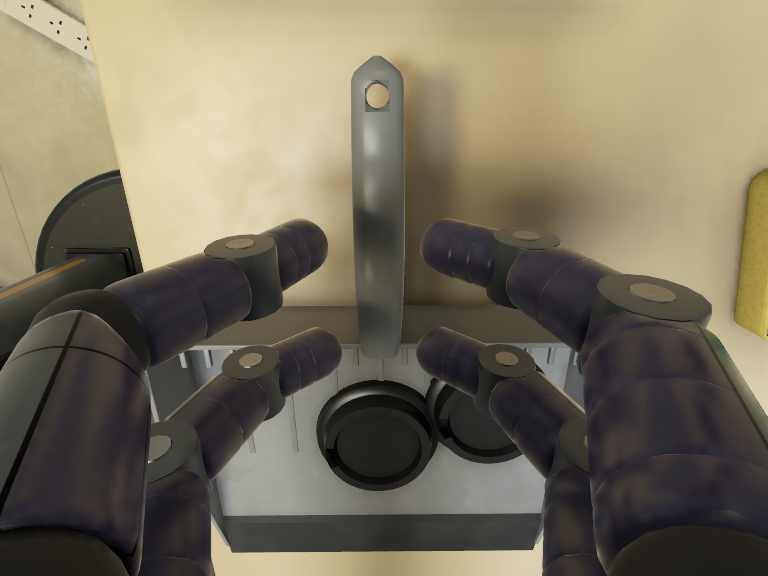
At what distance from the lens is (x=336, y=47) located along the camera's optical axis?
197 mm

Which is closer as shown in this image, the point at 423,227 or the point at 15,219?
the point at 423,227

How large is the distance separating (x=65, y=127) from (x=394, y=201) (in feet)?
4.13

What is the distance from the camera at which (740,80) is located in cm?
20.3

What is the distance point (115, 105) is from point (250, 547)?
0.32 m

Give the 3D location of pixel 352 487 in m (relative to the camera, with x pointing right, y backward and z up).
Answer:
(-0.023, -0.296, -0.145)

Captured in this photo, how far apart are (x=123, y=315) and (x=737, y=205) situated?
11.51 inches

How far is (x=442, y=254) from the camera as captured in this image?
13.0 cm

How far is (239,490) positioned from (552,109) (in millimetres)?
319

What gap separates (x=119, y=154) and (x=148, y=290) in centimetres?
16.8

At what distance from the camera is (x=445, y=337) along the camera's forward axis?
15.2 cm

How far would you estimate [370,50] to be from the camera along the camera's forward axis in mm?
198

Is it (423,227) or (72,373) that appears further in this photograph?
(423,227)

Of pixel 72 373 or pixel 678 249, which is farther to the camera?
pixel 678 249

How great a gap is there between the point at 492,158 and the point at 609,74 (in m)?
0.07

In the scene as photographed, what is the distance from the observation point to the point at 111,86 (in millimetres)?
203

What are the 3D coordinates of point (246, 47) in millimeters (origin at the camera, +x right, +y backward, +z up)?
(-67, -197, 116)

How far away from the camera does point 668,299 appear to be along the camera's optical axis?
0.08 metres

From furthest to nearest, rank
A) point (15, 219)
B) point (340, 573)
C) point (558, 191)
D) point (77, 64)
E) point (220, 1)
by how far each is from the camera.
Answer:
point (15, 219)
point (77, 64)
point (340, 573)
point (558, 191)
point (220, 1)

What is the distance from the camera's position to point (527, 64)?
20.0 cm

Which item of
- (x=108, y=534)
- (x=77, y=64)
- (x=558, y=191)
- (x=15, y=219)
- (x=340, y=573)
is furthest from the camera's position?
(x=15, y=219)

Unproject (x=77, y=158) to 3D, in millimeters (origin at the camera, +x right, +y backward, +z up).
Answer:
(-808, -1072, 341)

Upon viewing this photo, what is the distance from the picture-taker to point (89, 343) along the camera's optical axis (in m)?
0.07
